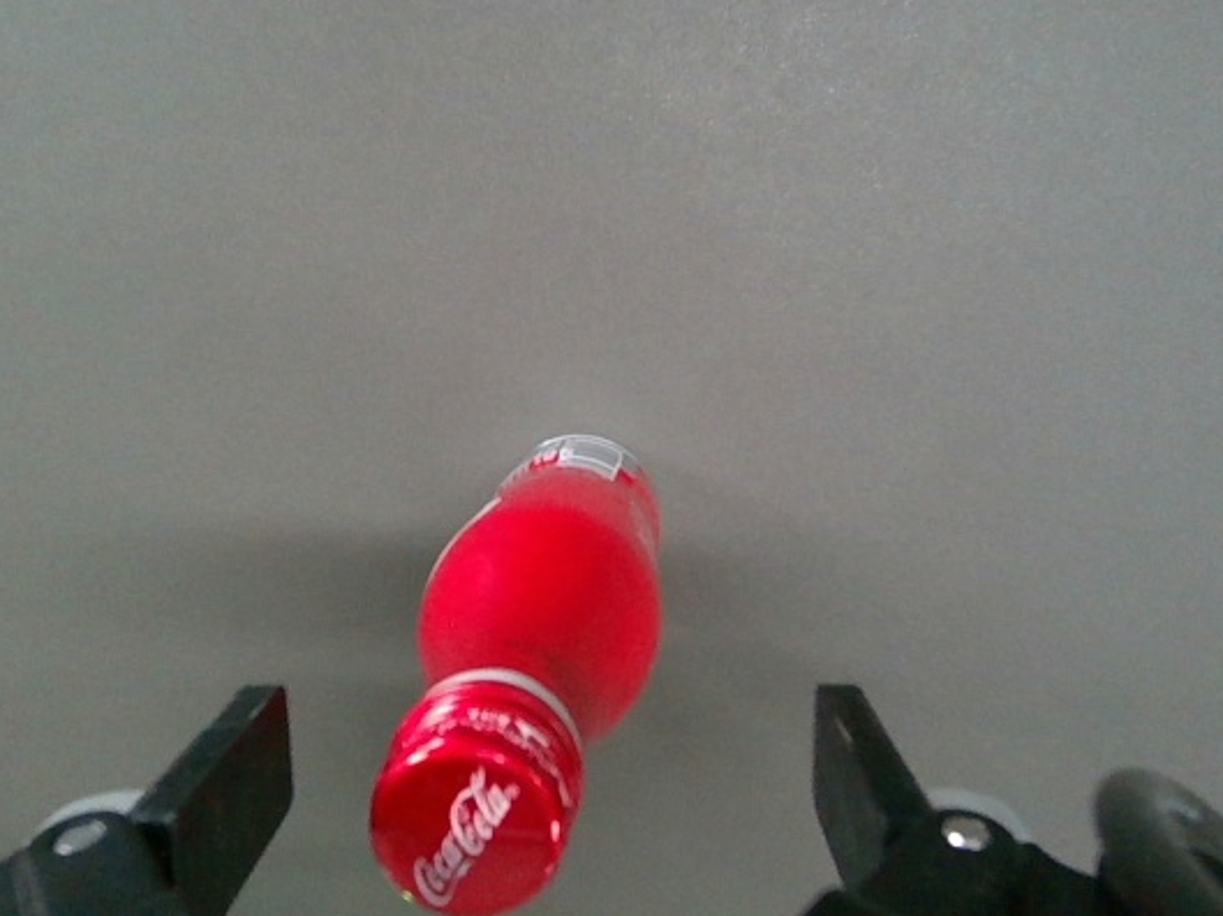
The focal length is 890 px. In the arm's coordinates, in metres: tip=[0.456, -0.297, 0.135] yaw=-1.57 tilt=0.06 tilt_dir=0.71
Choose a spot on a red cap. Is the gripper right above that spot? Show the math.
Red cap: at (477, 796)
Where the gripper would land: (541, 700)
Offset right in the image ≈ -0.002 m
Offset up in the image ≈ 0.010 m (measured in the arm's xy plane; from this camera angle, the point appears below the landing spot)
Image right, in the arm's axes = (cos(yaw), sin(yaw)) = (cos(-1.57), sin(-1.57)) = (0.001, -1.000)
Image up, in the arm's axes = (-sin(yaw), cos(yaw)) = (1.000, 0.001)
Move = offset right * image right + offset up * image up = -0.002 * (0.001, -1.000) + 0.010 * (1.000, 0.001) = (0.010, 0.002) m
Target = tip + move = (0.456, -0.297) + (0.010, 0.002) = (0.466, -0.295) m
Distance to move = sqrt(0.010^2 + 0.002^2) = 0.010 m
Lined up (within 0.02 m)? 0.010 < 0.02, so yes
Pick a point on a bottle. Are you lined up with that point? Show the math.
Bottle: at (537, 623)
Where the gripper would land: (541, 700)
Offset right in the image ≈ 0.001 m
Offset up in the image ≈ 0.018 m
Image right, in the arm's axes = (cos(yaw), sin(yaw)) = (cos(-1.57), sin(-1.57)) = (0.001, -1.000)
Image up, in the arm's axes = (-sin(yaw), cos(yaw)) = (1.000, 0.001)
Move = offset right * image right + offset up * image up = 0.001 * (0.001, -1.000) + 0.018 * (1.000, 0.001) = (0.018, -0.001) m
Target = tip + move = (0.456, -0.297) + (0.018, -0.001) = (0.474, -0.298) m
Distance to move = sqrt(0.018^2 + (-0.001)^2) = 0.018 m
Lined up (within 0.02 m)? 0.018 < 0.02, so yes
